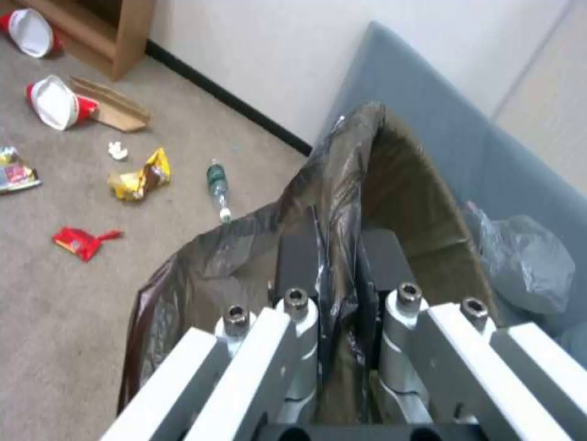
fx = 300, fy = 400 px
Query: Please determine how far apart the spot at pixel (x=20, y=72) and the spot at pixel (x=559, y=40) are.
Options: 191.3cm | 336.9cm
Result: 191.3cm
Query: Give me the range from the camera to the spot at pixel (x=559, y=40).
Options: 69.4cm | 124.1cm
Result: 124.1cm
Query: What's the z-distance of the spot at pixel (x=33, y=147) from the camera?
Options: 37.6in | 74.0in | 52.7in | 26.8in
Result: 26.8in
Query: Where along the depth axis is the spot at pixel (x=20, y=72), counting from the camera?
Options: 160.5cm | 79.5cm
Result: 79.5cm
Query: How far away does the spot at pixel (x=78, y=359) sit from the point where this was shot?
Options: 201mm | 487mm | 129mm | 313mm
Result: 487mm
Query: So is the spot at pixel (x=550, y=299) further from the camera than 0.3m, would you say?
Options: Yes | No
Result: Yes
